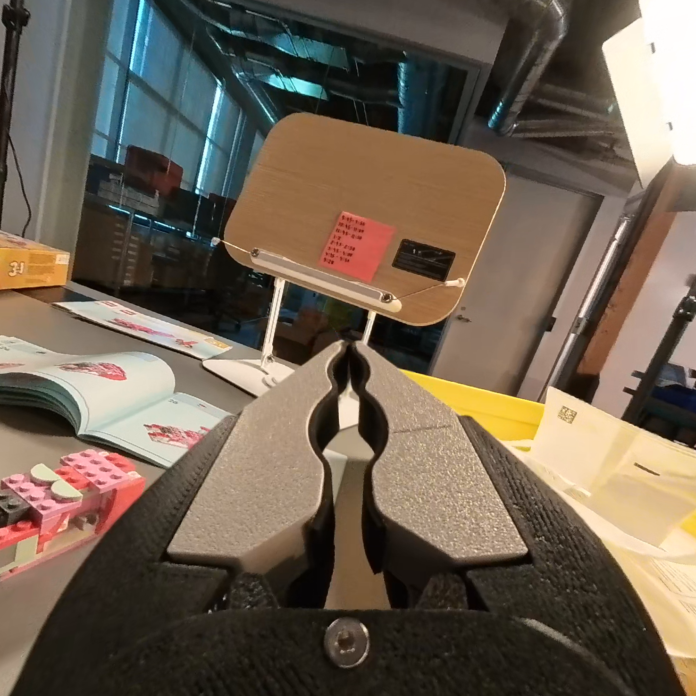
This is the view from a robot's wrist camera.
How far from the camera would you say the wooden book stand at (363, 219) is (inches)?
20in or so.
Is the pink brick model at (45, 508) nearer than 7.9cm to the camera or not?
Nope
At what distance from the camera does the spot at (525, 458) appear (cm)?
That's 31cm.
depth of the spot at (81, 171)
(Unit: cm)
328cm, roughly.
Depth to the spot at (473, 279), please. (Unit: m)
Somewhere near 4.02m.
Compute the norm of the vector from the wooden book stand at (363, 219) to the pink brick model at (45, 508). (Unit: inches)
Roughly 18in in a straight line.
